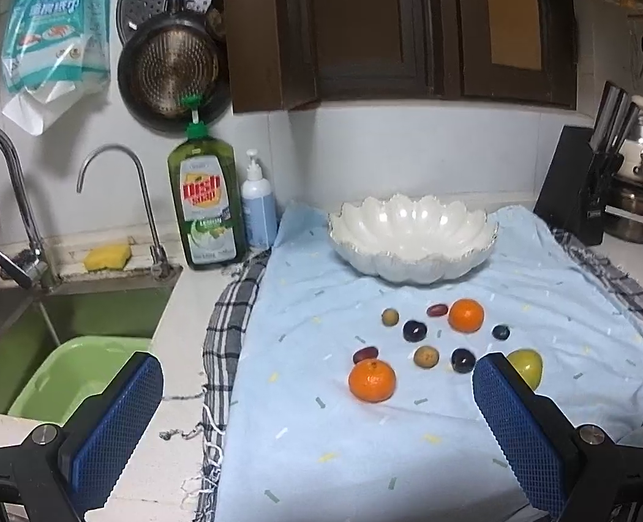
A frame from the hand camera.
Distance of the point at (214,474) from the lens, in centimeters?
27.6 centimeters.
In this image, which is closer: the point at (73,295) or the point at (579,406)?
The point at (579,406).
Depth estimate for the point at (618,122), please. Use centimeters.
48.6 centimeters.
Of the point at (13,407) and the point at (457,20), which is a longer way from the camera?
The point at (457,20).
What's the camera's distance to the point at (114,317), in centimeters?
64.4 centimeters.
